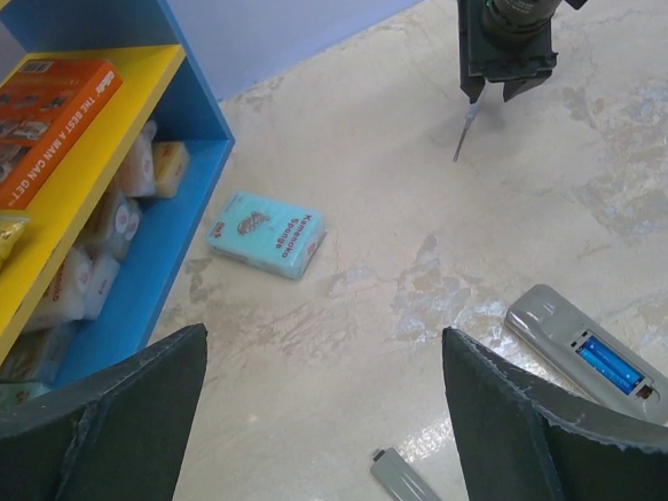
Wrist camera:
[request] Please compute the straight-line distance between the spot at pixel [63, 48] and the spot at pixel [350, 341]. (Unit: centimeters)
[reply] around 44.0 cm
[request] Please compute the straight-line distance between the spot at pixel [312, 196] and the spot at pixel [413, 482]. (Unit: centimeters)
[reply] around 30.5 cm
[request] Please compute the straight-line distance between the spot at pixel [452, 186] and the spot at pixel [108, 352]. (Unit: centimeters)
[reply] around 38.2 cm
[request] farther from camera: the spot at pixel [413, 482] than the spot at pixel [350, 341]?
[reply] nope
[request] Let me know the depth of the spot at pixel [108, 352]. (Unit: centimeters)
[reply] around 42.9 cm
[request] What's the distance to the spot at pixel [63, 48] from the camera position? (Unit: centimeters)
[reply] around 49.4 cm
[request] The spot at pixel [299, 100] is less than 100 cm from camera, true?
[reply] yep
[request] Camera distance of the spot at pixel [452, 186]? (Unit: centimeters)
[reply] around 47.4 cm
